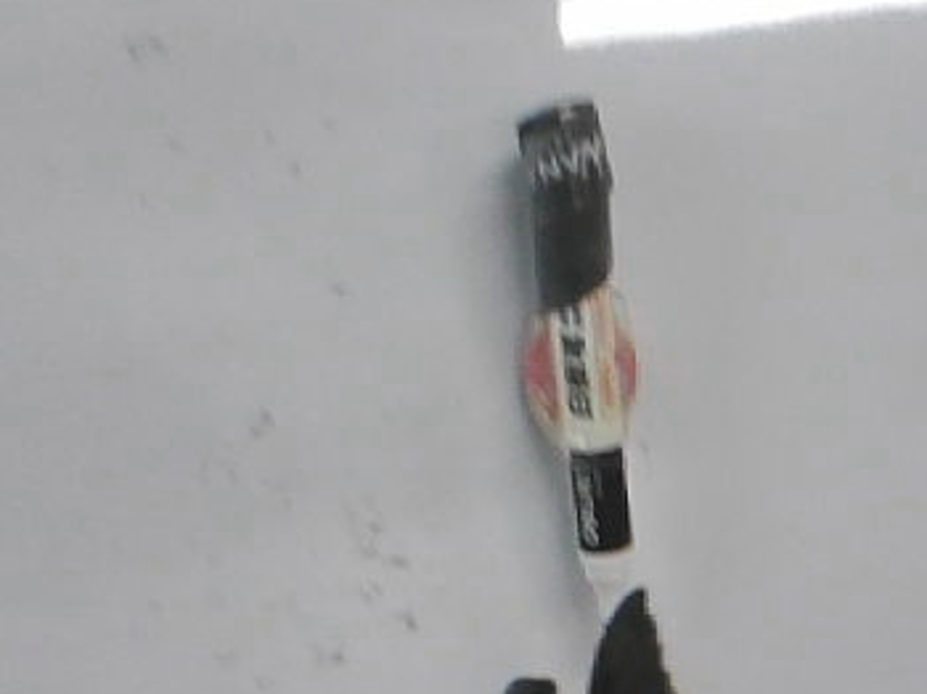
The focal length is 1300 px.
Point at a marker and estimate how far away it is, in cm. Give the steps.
Position in the image: (578, 353)
Edge pixels: (574, 101), (584, 567)
Span in pixels = √((584 - 574)² + (567 - 101)²) = 466 px
Actual span ≈ 11.7 cm
Distance from the camera = focal length × actual span / span in pixels = 1300 × 11.7 / 466 = 32.6 cm
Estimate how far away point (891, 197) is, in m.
0.337
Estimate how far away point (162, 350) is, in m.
0.333
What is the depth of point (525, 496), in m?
0.354
